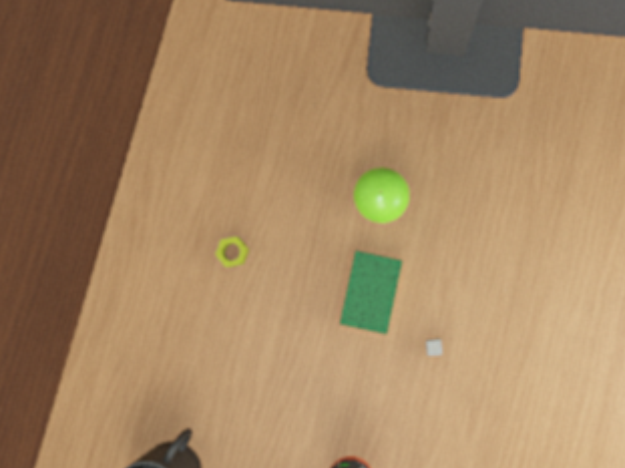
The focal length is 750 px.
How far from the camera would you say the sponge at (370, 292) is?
Approximately 1011 millimeters.

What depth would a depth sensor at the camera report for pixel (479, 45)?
Approximately 1033 millimeters.

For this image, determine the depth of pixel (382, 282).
Approximately 1010 millimeters.

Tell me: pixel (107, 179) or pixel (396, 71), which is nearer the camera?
Pixel (396, 71).

